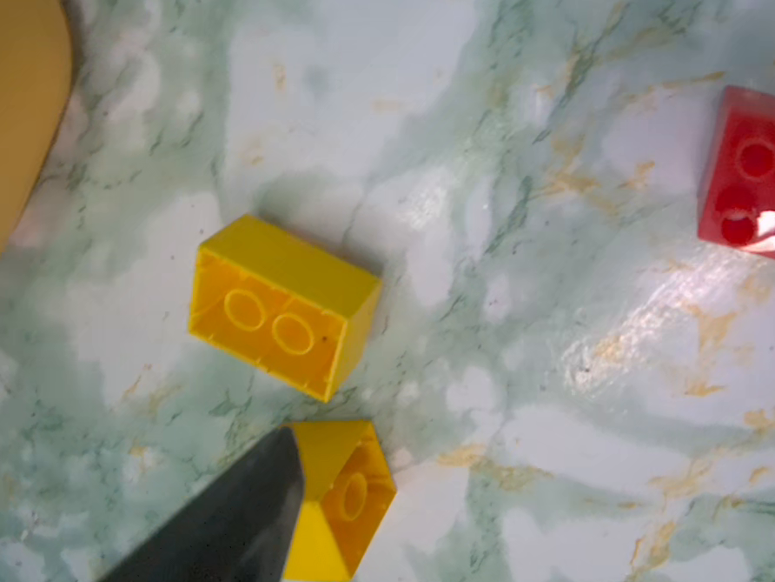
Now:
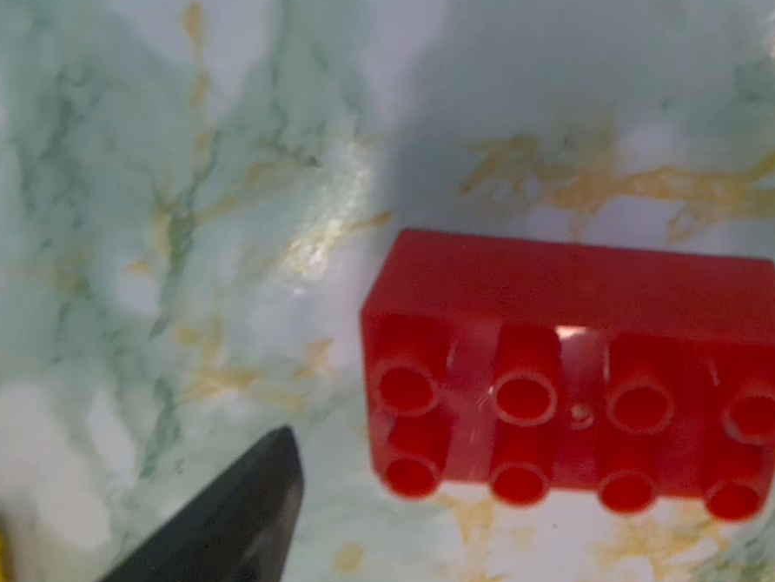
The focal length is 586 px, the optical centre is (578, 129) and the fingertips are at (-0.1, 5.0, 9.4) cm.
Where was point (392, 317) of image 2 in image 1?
[748, 118]
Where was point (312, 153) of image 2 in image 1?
[683, 25]
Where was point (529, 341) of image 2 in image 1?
out of view
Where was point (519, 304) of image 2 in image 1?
out of view
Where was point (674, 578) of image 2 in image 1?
out of view
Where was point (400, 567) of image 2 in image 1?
[642, 364]
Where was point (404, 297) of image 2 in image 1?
[756, 105]
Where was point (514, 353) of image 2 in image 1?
out of view
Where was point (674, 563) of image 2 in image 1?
out of view
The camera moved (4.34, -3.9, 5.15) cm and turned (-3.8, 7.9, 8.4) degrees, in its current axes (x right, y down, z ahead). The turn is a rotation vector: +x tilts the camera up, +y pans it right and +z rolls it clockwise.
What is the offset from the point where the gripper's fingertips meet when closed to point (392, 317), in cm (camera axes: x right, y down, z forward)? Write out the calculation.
In image 1: (748, 118)
Lens distortion: small
Without the rotation = (748, 118) rotated by (3.8, -7.9, -8.4) degrees = (658, 62)
Disparity in x = 658 - 392 = 266 px
Pixels from centre = 658 - 578 = 80 px
Depth = (focal length * move right - pixels from centre * move ahead) / disparity = (586 * 4.34 - 80 * 5.15) / 266 = (2543.24 - 412) / 266 = 2131.24 / 266 = 8.0 cm
Right of the camera ~ -2.6 cm
Down from the camera ~ 2.4 cm
From the fingertips = (right, down, depth) - fingertips = (-2.6, 2.4, 8.0) - (-0.1, 5.0, 9.4) = (-2.5, -2.6, -1.4) cm
Would closing now pinch that exact spot? no
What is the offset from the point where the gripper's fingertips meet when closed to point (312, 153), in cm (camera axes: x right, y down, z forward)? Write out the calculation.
In image 1: (683, 25)
Lens distortion: small
Without the rotation = (683, 25) rotated by (3.8, -7.9, -8.4) degrees = (583, -22)
Disparity in x = 583 - 312 = 271 px
Pixels from centre = 583 - 578 = 5 px
Depth = (focal length * move right - pixels from centre * move ahead) / disparity = (586 * 4.34 - 5 * 5.15) / 271 = (2543.24 - 25.75) / 271 = 2517.49 / 271 = 9.3 cm
Right of the camera = (x - centre x) * depth / focal length = (312 - 578) * 9.3 / 586 = -4.2 cm
Down from the camera = (y - centre y) * depth / focal length = (153 - 129) * 9.3 / 586 = 0.4 cm
From the fingertips = (right, down, depth) - fingertips = (-4.2, 0.4, 9.3) - (-0.1, 5.0, 9.4) = (-4.1, -4.6, -0.1) cm
Would closing now pinch that exact spot? no
